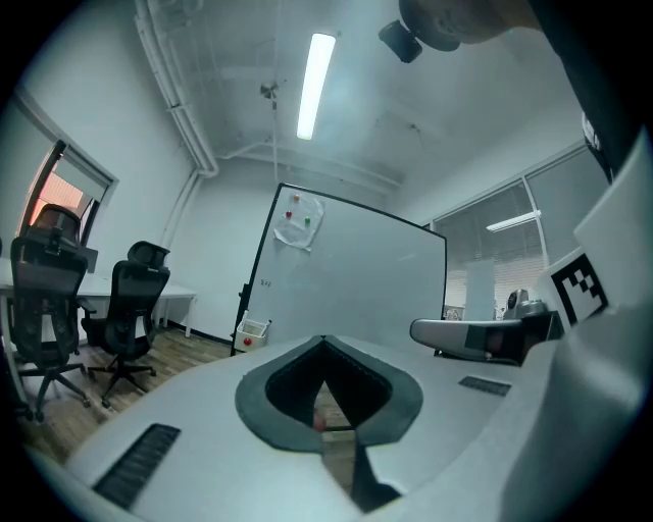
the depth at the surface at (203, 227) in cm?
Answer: About 216 cm from the camera.
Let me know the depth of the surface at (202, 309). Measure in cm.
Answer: Around 200 cm.
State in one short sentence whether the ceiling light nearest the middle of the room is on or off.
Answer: The ceiling light is on.
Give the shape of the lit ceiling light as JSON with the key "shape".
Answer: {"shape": "long rectangle"}
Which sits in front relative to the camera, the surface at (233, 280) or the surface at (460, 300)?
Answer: The surface at (460, 300) is closer.
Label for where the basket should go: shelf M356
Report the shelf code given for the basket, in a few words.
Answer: Shelf M356
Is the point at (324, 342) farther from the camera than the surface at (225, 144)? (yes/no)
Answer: no
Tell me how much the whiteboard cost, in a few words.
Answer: Can't tell from the photo
